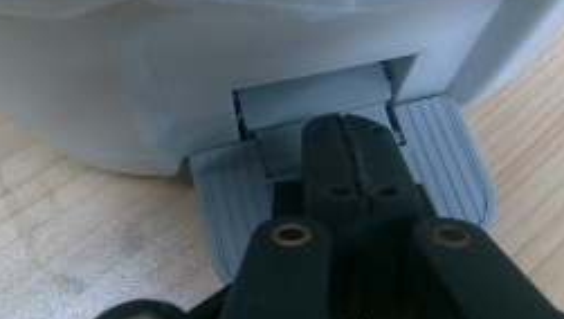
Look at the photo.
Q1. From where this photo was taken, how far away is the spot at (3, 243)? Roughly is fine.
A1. 5 inches

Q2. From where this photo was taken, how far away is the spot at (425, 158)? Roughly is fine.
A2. 4 inches

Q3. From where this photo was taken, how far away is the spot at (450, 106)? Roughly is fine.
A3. 5 inches

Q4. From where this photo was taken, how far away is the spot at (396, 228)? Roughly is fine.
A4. 3 inches

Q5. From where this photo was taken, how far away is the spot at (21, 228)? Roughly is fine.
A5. 5 inches

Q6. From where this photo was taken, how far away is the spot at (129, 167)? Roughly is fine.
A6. 5 inches

